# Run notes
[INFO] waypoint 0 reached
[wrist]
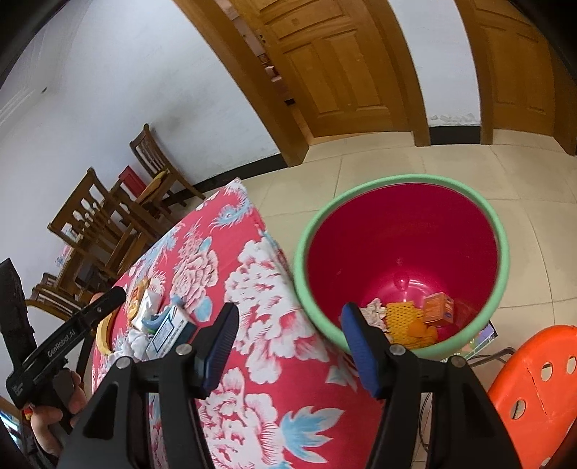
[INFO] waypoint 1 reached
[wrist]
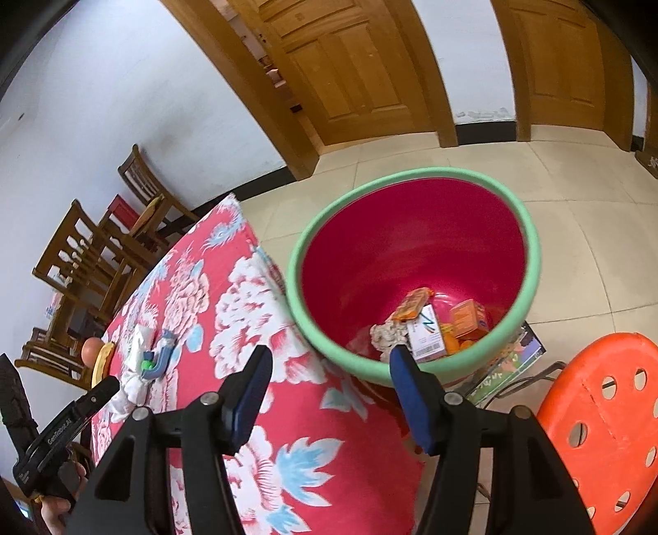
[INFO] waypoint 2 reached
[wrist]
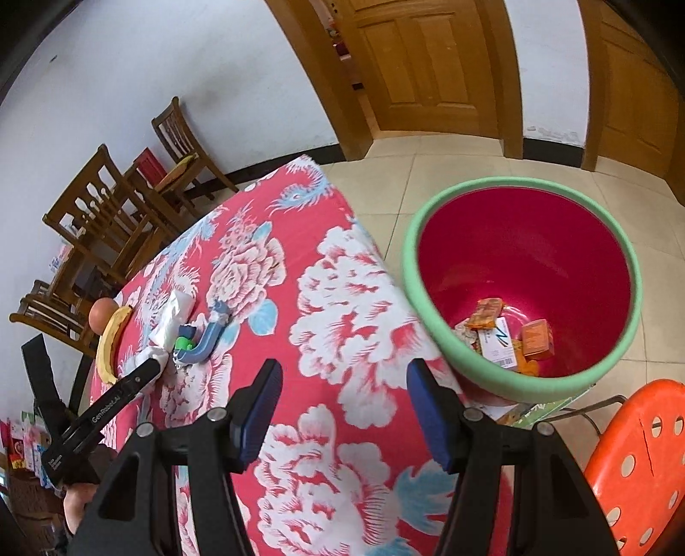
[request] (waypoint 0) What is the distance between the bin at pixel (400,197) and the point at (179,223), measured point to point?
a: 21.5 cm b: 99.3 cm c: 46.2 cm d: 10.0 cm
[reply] c
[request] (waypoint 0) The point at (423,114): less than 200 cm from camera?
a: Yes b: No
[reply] a
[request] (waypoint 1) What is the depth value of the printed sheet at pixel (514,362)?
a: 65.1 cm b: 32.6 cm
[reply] b
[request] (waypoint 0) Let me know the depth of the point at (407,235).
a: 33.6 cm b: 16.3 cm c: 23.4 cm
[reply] a
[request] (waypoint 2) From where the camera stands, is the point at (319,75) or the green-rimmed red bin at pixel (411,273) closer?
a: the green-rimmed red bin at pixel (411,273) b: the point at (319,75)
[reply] a
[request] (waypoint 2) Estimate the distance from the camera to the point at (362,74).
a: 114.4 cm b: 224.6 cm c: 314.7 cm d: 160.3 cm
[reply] a
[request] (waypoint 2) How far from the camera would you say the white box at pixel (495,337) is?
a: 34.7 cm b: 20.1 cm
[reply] a
